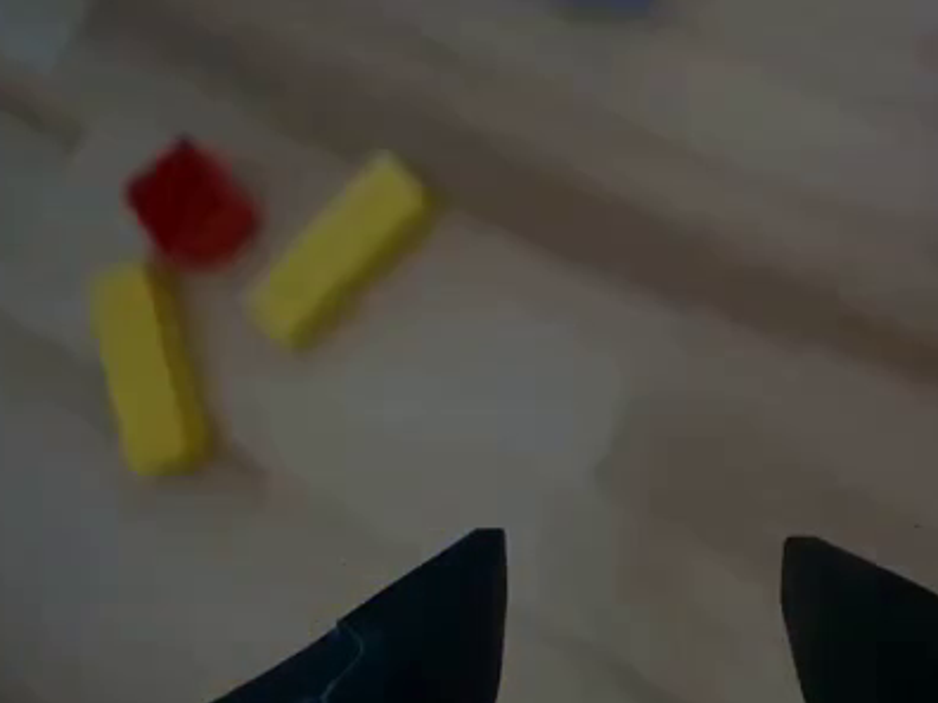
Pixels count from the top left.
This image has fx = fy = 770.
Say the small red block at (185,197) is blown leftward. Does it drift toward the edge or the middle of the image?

the edge

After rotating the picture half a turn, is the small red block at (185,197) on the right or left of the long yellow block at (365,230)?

right

